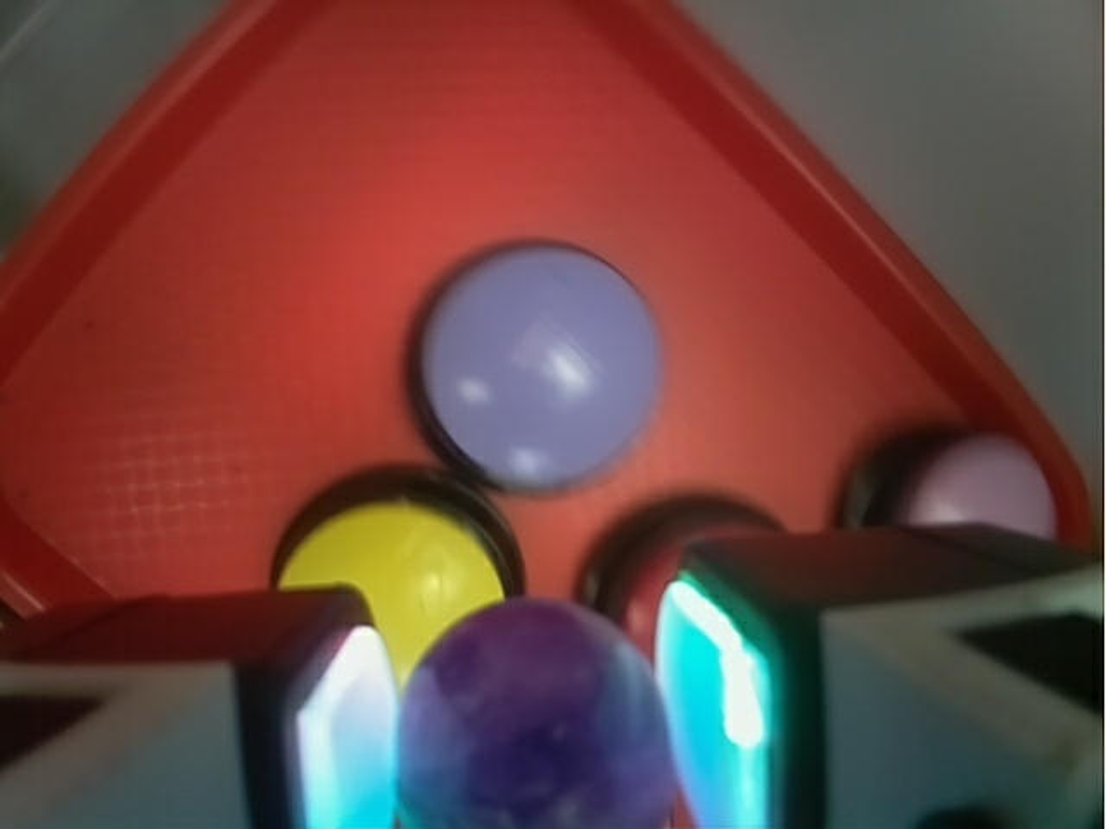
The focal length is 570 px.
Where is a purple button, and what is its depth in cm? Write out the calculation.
Pixel: (540, 367)
Edges: (445, 286), (629, 448)
Size in the image = √((629 - 445)² + (448 - 286)²) = 245 px
Actual size ≈ 7.4 cm
Distance = focal length × actual size / size in the image = 570 × 7.4 / 245 = 17.2 cm
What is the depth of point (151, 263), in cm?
18.0
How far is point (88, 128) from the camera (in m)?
0.177
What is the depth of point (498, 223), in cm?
19.2
